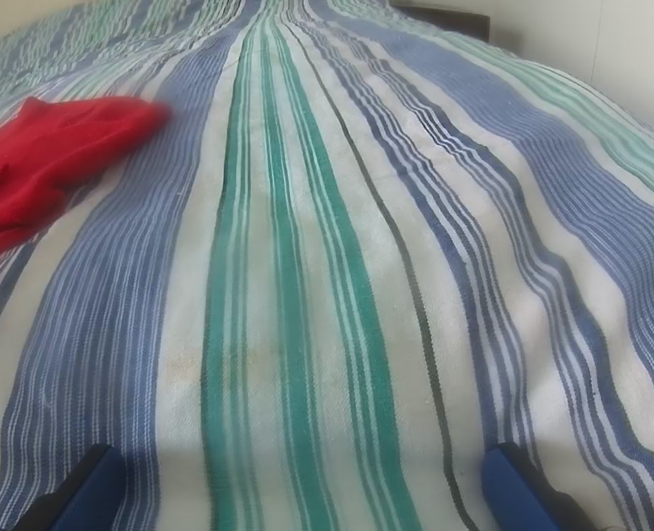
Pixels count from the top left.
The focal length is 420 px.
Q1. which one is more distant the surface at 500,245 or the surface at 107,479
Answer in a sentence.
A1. The surface at 500,245 is deeper.

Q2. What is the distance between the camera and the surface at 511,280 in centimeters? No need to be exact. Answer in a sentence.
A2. I'd estimate 12 centimeters.

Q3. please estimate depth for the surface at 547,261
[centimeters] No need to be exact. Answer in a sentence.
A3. It's about 13 centimeters away.

